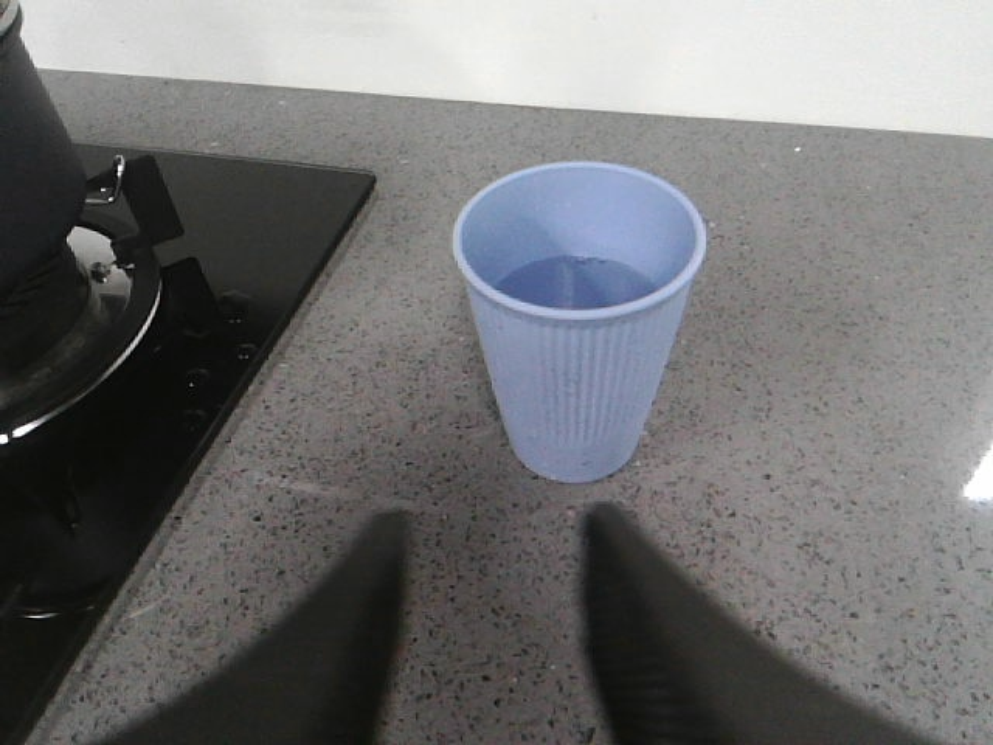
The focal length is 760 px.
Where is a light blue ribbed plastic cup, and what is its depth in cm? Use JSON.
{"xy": [579, 318], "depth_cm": 21.9}
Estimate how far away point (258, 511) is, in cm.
31.0
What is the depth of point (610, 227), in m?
0.280
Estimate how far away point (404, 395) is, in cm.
34.9
